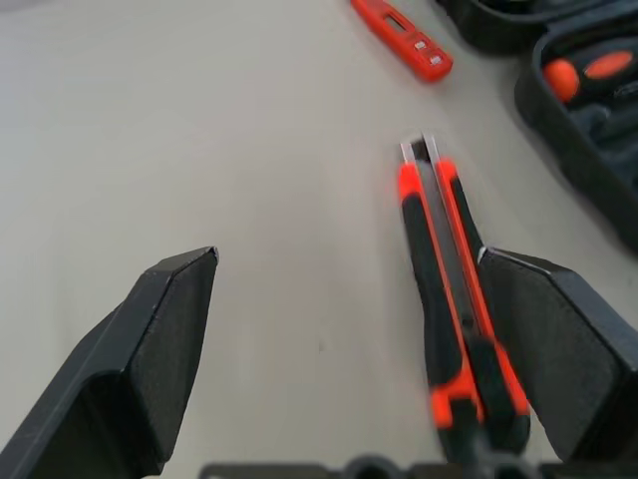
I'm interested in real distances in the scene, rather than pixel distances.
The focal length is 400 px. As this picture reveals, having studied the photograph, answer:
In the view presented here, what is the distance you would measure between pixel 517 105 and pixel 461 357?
0.480 feet

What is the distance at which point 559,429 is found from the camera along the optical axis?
0.235 ft

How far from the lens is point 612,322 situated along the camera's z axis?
6.5cm

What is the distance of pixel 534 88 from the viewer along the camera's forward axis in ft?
0.645

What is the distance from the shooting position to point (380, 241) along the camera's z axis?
7.38 inches

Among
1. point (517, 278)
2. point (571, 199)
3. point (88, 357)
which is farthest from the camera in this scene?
point (571, 199)

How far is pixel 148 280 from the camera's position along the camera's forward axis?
7.6 centimetres

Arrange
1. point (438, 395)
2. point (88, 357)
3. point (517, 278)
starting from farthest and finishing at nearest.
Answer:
1. point (438, 395)
2. point (517, 278)
3. point (88, 357)

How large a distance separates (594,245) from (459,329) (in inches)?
3.47

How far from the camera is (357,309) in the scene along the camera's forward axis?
17.4cm

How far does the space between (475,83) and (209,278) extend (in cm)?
19.7

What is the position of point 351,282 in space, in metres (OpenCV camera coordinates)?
(0.015, 0.020, 0.179)

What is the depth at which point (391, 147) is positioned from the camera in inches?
8.17

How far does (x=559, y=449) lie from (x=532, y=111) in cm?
18.2

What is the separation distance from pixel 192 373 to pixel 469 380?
110 mm

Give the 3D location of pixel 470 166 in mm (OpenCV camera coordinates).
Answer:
(79, -38, 203)

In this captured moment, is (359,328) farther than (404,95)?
No

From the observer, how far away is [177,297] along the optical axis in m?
0.076

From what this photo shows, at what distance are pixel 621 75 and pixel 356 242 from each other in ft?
0.542

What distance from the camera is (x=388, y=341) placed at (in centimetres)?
16.9

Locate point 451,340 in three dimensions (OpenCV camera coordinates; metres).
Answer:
(0.053, 0.040, 0.155)

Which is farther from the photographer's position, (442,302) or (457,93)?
(457,93)

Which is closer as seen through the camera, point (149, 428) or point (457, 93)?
point (149, 428)
